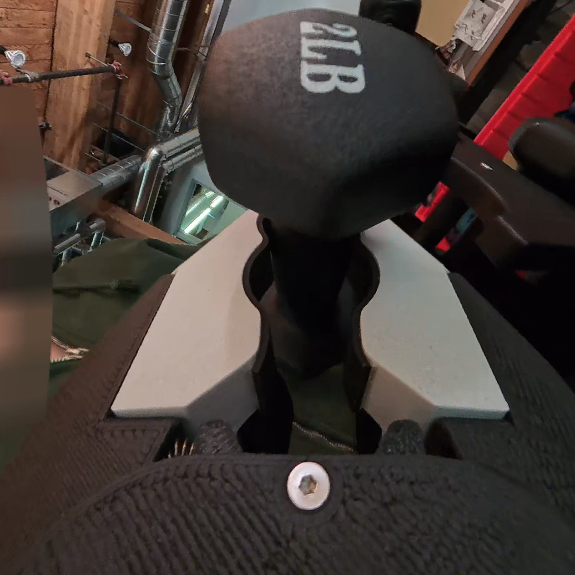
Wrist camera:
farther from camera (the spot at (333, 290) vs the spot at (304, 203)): The spot at (333, 290).
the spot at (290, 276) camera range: 12.0cm.
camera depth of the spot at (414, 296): 8.6cm.
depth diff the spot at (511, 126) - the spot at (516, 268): 41.1cm.
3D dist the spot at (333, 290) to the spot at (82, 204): 348.5cm.
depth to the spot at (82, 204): 308.3cm.
